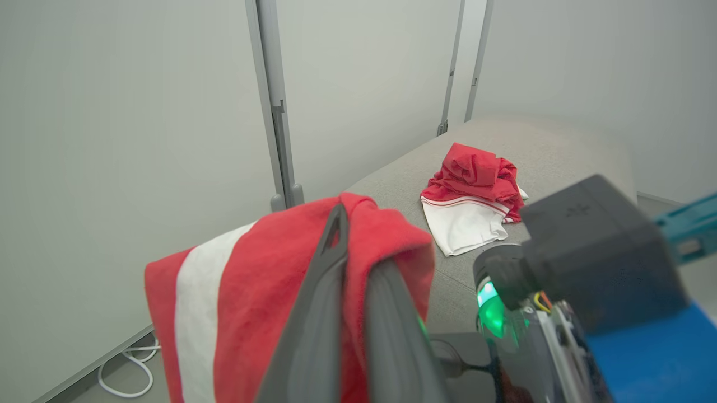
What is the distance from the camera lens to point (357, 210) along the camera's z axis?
0.304 ft

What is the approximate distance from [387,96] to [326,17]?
0.41 metres

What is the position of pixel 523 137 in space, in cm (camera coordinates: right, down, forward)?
(51.2, -17.3, 84.6)

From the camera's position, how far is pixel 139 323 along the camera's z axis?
1.957 ft

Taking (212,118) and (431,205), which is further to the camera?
(212,118)

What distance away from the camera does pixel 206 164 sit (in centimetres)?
61.4

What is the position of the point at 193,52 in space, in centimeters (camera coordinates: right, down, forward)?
(-32.3, -27.5, 52.1)

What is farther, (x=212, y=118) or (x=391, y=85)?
(x=391, y=85)

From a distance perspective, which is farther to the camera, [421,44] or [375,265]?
[421,44]

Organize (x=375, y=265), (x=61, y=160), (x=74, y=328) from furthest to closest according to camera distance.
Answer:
1. (x=74, y=328)
2. (x=61, y=160)
3. (x=375, y=265)

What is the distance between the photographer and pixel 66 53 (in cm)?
38.2

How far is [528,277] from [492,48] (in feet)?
4.93

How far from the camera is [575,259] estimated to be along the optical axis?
6.7cm

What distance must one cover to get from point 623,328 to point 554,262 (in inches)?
1.08

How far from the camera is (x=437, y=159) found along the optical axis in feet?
2.32

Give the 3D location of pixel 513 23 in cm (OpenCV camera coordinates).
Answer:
(67.0, -73.6, 115.6)

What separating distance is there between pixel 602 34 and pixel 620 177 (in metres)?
0.67

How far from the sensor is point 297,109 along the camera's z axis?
76.5 cm

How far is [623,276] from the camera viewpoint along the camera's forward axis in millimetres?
63

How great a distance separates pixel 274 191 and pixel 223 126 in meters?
0.24

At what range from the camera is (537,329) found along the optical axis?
127mm

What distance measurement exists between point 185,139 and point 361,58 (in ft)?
1.96

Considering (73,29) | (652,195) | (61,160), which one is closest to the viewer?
(73,29)
